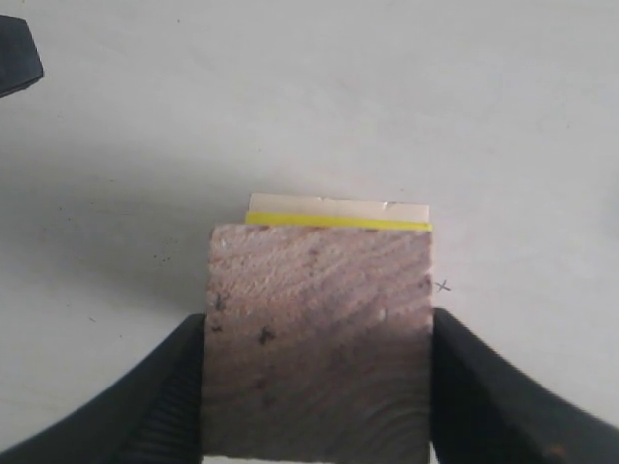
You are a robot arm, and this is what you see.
is the surface at 385,13 closer than 50 centimetres to the camera
Answer: Yep.
Judging from the image, how far is the surface at 229,318 from the surface at 227,174 (cm)? Number only.
Answer: 20.3
Give me the range from the camera to the surface at 251,318. [cm] Number only.
Answer: 10.5
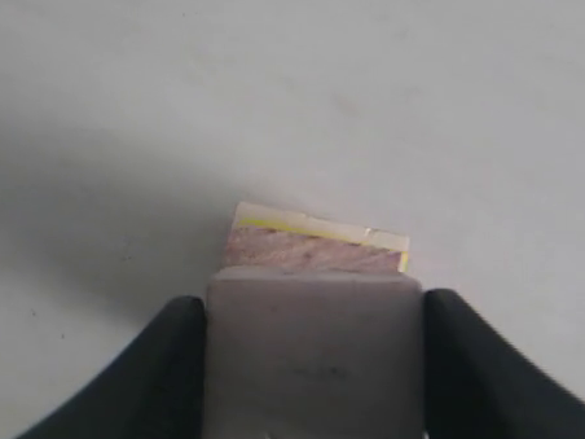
is the surface at 229,324 closer than 5 centimetres to the camera
Answer: Nope.
Judging from the image, how far is the surface at 309,196 from the surface at 140,30 (cm)? Number only.
Answer: 14.4
Give me the range from the camera to the surface at 309,196. [cm] Number only.
Answer: 37.0
